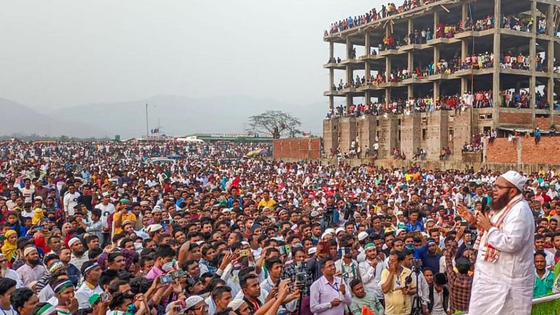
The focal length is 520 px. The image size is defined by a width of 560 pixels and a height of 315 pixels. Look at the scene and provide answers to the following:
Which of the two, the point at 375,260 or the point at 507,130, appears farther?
the point at 507,130

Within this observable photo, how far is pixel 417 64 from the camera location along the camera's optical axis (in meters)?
39.5

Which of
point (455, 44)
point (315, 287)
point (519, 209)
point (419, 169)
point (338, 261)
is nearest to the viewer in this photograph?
point (519, 209)

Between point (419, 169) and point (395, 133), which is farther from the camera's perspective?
point (395, 133)

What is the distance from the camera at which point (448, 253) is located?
660cm

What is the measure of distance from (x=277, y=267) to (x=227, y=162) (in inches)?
1091

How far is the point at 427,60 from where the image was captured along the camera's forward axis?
38.9 metres

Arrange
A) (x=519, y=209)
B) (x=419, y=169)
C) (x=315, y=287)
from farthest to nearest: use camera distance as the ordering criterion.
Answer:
(x=419, y=169)
(x=315, y=287)
(x=519, y=209)

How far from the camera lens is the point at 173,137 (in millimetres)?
73256

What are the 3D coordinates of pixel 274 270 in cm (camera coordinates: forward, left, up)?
(551, 6, -120)

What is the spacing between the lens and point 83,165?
86.2 feet

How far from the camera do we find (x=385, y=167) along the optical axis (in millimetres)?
31514

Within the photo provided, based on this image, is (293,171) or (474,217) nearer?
(474,217)

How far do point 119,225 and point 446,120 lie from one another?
25.1 meters

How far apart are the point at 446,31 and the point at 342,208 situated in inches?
909

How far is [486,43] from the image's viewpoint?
3236cm

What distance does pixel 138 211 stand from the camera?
1016 cm

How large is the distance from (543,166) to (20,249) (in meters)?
22.9

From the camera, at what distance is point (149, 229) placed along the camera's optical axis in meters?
8.45

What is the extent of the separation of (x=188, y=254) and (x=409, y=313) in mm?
2685

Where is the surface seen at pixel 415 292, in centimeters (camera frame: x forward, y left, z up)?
(606, -158, -158)

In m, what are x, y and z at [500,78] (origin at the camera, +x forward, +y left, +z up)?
(32.61, -13.83, 4.96)

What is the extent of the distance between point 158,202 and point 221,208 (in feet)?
6.68
